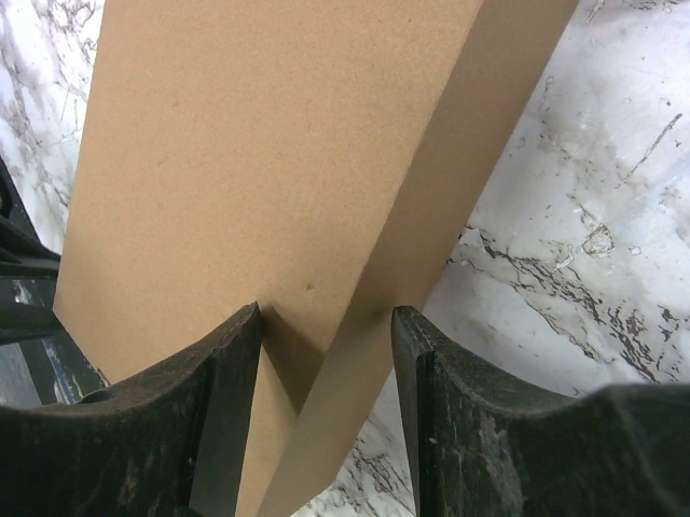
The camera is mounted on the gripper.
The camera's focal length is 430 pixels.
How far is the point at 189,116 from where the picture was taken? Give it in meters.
Estimated at 0.163m.
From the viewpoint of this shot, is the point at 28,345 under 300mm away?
No
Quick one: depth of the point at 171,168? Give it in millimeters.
Around 172mm.
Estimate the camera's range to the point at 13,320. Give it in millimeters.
Its depth is about 253mm.
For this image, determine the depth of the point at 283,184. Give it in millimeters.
138mm.
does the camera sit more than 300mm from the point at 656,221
No
